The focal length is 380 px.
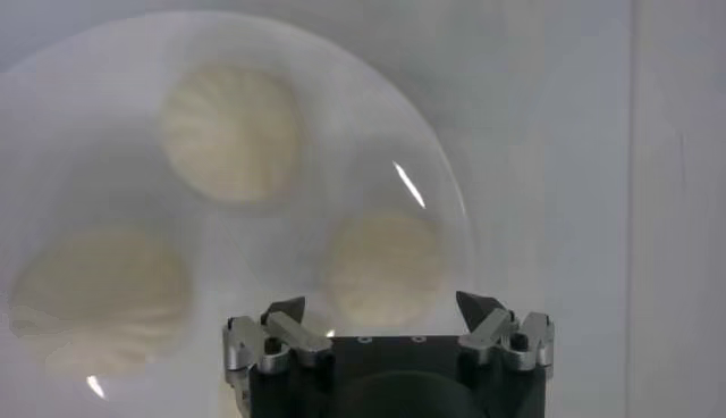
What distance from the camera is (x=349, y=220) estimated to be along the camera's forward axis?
26.6 centimetres

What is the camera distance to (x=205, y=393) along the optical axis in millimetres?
235

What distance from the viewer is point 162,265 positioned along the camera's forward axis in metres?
0.226

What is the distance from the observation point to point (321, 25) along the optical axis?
26.4cm

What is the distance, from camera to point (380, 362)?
0.495 ft

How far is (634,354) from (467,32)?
1.151ft

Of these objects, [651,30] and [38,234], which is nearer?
[38,234]

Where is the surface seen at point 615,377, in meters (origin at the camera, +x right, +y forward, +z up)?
(0.251, 0.371, -0.162)

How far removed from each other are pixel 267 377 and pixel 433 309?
168 mm

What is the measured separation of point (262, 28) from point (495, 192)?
0.710 feet

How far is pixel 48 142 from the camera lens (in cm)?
20.0

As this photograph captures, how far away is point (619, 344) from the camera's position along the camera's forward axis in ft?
1.220

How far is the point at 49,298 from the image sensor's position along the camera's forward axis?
0.205 meters

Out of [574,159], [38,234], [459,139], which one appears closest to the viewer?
[38,234]

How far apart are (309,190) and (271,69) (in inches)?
3.16

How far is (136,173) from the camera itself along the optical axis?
0.722ft

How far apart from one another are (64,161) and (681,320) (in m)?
0.526

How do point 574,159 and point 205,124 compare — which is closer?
point 205,124

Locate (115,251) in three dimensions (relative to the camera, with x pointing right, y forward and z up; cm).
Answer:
(-14.7, 21.7, -2.1)

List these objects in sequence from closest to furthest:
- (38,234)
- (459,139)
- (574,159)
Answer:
(38,234) → (459,139) → (574,159)

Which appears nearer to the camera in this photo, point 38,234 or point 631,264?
point 38,234

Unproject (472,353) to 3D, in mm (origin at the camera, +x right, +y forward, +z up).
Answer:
(44, 153, -56)

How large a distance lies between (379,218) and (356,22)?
0.145 meters
